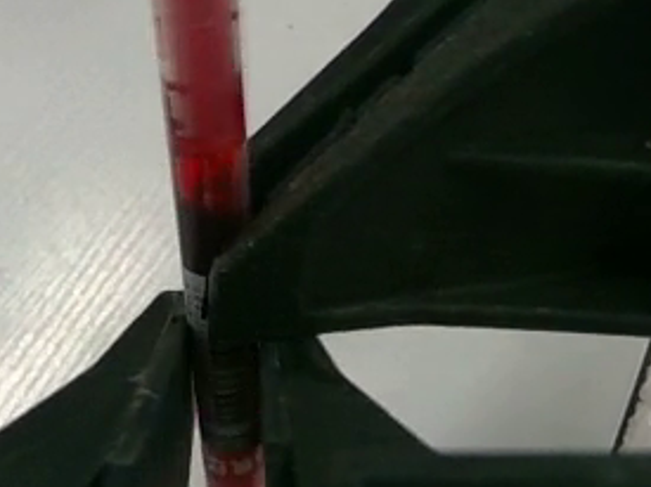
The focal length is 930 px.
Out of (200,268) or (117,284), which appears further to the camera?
(117,284)

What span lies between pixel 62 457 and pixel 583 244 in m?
0.080

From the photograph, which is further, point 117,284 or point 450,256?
point 117,284

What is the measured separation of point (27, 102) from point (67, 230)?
60mm

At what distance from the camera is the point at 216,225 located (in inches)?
4.65

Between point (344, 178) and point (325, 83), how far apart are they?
1.6 centimetres

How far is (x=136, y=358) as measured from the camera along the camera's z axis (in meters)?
0.113

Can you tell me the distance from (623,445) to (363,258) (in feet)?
1.155

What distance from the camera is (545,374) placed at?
1.423 ft

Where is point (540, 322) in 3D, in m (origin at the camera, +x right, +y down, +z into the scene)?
(0.029, 0.011, 0.129)

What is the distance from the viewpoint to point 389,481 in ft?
0.116

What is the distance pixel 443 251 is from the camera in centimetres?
12.4

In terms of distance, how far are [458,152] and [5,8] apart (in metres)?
0.328

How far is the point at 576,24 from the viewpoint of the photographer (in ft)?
0.354

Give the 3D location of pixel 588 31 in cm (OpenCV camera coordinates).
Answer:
(3.2, -2.6, 11.3)

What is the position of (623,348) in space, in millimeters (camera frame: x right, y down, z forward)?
(145, 51, 463)

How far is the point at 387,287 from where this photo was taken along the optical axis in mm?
125

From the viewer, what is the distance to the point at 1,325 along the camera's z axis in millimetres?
334

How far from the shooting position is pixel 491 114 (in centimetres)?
11.5
